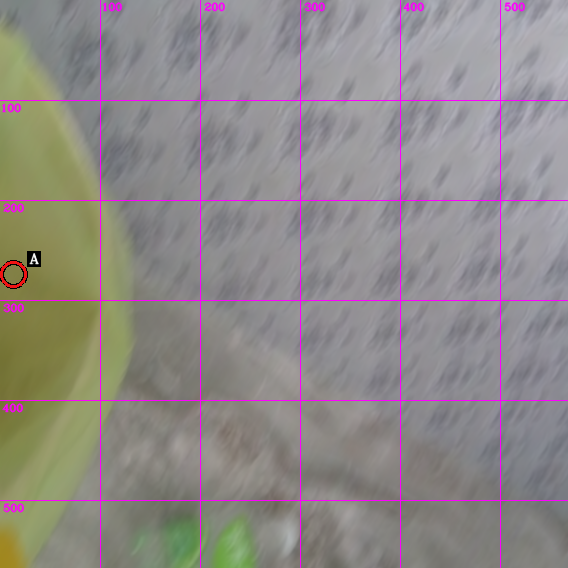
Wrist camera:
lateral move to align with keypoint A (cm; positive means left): 9.9
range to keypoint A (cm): 19.3
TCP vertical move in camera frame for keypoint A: up
